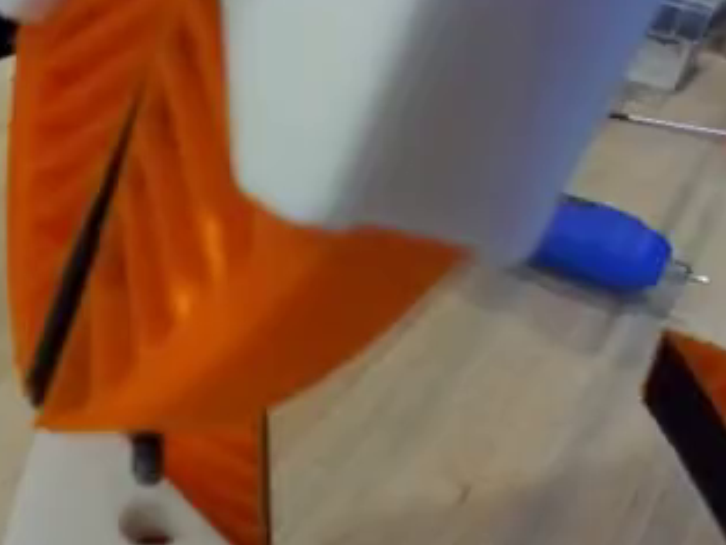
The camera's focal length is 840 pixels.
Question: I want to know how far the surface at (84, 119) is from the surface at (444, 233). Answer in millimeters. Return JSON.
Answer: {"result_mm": 73}

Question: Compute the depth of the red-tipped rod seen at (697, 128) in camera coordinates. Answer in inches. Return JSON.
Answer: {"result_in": 29.8}

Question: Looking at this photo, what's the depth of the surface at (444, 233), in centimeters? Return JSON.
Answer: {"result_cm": 7.1}

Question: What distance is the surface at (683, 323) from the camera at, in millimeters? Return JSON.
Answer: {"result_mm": 516}

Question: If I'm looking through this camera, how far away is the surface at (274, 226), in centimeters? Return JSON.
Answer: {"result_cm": 7.3}

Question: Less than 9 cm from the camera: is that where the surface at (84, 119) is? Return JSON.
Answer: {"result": false}

